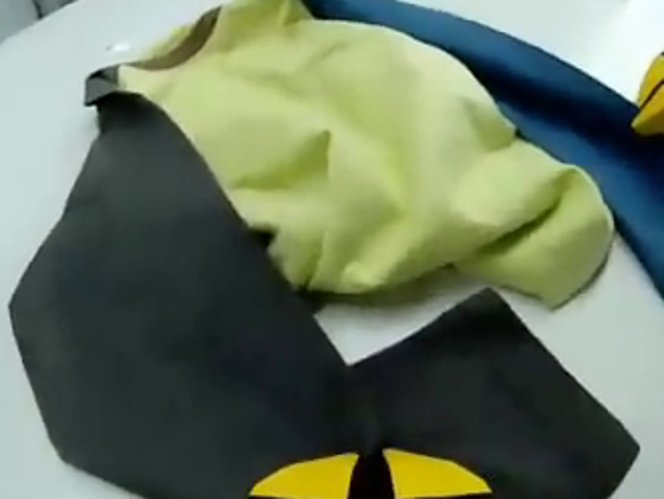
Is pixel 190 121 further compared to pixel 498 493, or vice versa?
pixel 190 121

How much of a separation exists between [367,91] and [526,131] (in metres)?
0.091

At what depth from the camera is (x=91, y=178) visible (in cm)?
20.6

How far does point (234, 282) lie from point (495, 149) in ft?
0.444

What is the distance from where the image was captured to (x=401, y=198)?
0.516ft

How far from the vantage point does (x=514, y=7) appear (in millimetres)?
387

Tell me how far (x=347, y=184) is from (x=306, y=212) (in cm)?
1.8

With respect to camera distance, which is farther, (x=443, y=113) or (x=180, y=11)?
(x=180, y=11)

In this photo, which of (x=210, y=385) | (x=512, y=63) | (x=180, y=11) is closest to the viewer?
(x=210, y=385)

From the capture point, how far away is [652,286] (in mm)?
151

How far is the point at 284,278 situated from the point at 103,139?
0.540 feet

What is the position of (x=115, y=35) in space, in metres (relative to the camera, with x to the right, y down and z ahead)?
(-0.276, -0.270, 0.441)

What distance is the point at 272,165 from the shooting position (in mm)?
178

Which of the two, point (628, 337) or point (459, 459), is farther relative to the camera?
point (628, 337)

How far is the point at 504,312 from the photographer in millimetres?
149

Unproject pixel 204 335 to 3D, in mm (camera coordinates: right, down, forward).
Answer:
(-44, 29, 140)

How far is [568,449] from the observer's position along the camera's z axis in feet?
0.370

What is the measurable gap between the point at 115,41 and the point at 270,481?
20.34 inches

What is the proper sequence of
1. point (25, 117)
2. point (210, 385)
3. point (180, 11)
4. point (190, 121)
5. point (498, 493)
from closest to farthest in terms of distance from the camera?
point (498, 493), point (210, 385), point (190, 121), point (25, 117), point (180, 11)

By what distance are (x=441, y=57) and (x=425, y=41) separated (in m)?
0.054

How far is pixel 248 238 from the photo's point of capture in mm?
151

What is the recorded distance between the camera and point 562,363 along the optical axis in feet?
0.445

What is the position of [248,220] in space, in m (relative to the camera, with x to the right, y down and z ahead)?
(-0.031, -0.011, 0.156)
